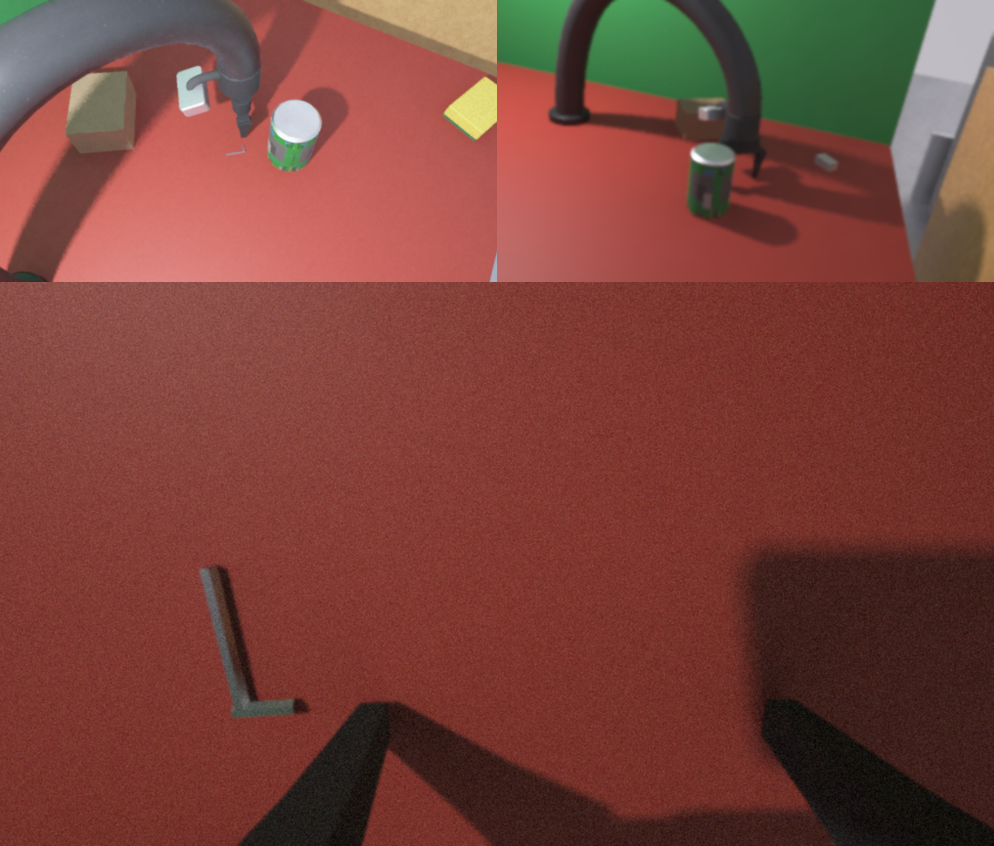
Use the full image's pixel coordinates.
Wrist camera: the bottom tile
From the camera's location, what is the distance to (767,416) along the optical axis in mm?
99

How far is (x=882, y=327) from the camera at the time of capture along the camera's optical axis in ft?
0.309

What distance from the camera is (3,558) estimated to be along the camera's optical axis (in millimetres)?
105

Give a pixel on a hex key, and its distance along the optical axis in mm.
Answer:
[232,656], 110 mm

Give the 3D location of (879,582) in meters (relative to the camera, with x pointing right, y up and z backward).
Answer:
(0.078, -0.004, -0.109)

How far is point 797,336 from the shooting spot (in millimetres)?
95

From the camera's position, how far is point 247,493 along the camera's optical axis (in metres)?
0.102

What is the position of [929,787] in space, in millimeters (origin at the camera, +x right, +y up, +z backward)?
(102, -52, -126)

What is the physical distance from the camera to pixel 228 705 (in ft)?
0.382

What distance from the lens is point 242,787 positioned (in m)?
0.123

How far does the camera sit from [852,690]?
0.384 ft

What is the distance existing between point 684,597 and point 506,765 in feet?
0.180

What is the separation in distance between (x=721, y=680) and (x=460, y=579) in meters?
0.061
